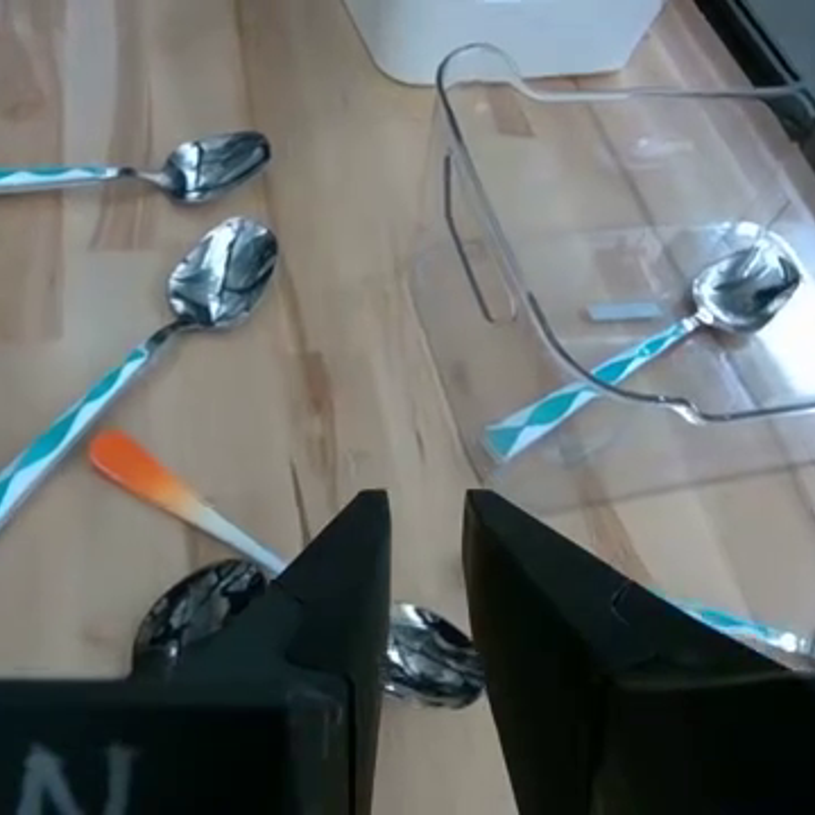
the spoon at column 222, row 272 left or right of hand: left
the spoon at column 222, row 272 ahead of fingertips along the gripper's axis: 0.222 m
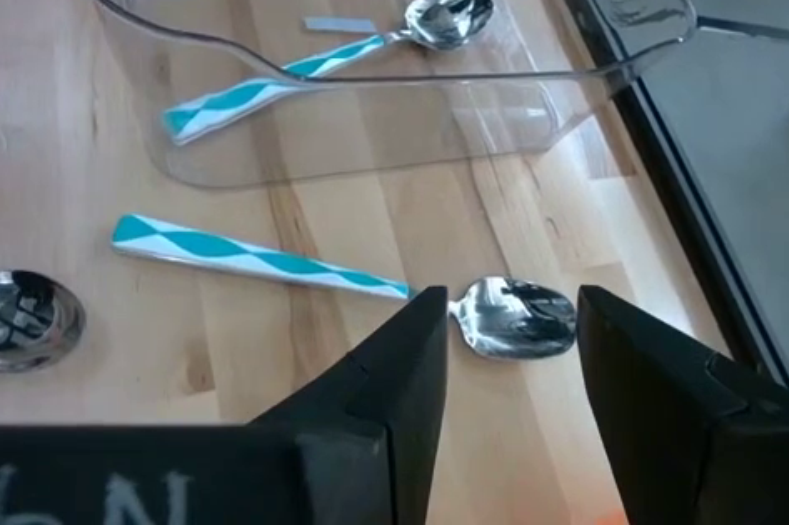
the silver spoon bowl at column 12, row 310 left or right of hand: left
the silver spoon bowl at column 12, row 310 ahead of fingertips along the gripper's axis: 0.056 m
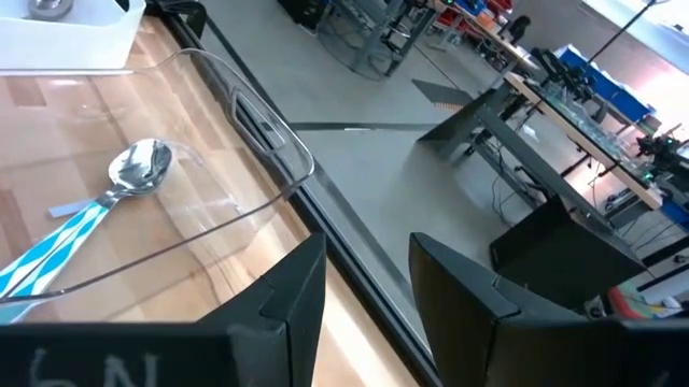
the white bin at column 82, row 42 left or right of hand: left
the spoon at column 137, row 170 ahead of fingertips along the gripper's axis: 0.194 m
